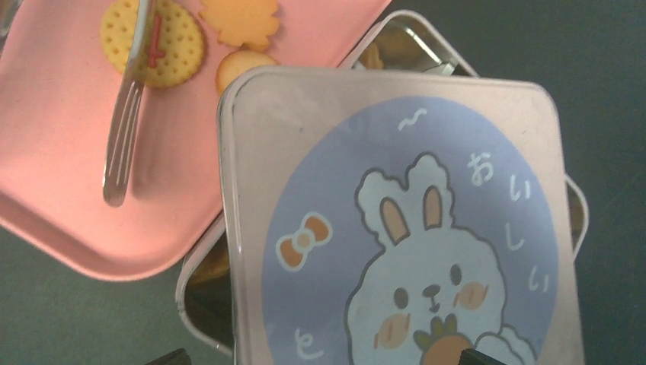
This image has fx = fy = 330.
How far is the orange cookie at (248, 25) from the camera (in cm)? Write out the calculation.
Actual size ~ 3.7 cm
Edge pixels: (209, 25), (278, 25)
Apparent size = 278 - 209 = 69 px
Depth = focal length * actual size / apparent size = 330 * 3.7 / 69 = 17.7 cm
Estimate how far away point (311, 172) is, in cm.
13.2
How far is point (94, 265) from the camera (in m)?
0.150
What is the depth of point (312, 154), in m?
0.132
